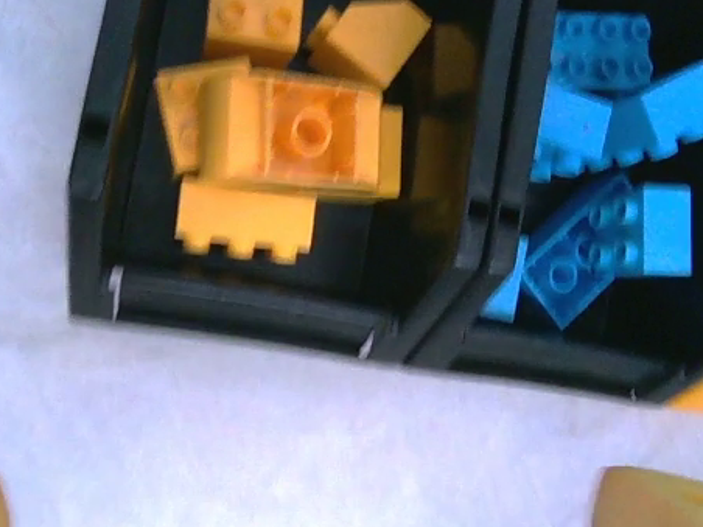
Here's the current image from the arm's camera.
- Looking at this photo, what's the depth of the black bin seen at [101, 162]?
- 15.5 centimeters
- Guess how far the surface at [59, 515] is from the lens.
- 22.3 centimeters
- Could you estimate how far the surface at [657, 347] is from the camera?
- 26.6 centimeters
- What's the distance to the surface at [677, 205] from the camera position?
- 23.8 centimeters
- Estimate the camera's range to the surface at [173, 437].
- 23.6 centimeters
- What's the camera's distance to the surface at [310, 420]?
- 25.4 centimeters
